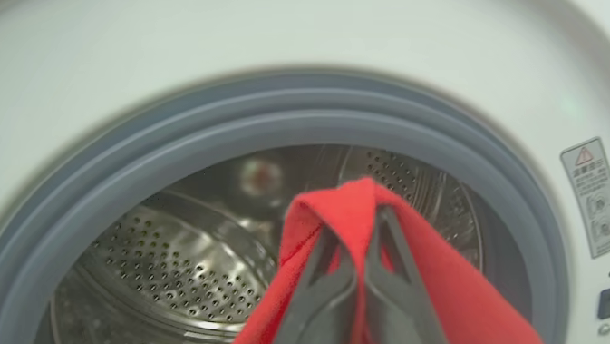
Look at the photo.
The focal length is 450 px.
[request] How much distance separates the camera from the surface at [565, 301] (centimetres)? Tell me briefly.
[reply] The distance between the lens and the surface at [565, 301] is 26.6 cm.
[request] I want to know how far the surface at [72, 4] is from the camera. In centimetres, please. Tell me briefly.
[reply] Seen from the camera, the surface at [72, 4] lies at a depth of 18.1 cm.
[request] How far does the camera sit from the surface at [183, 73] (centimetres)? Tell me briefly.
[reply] The surface at [183, 73] sits 19.5 cm from the camera.
